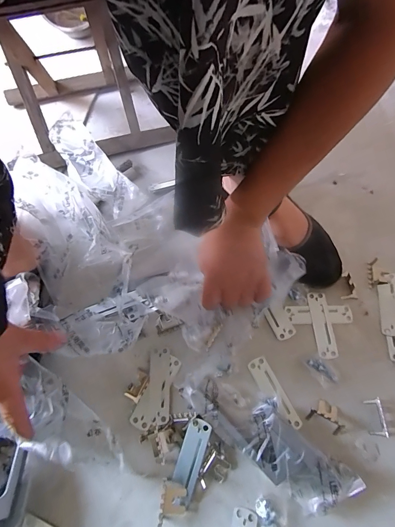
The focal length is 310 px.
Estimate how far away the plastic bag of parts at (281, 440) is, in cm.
36.2
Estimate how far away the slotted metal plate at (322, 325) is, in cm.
43.5
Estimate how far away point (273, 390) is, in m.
0.391
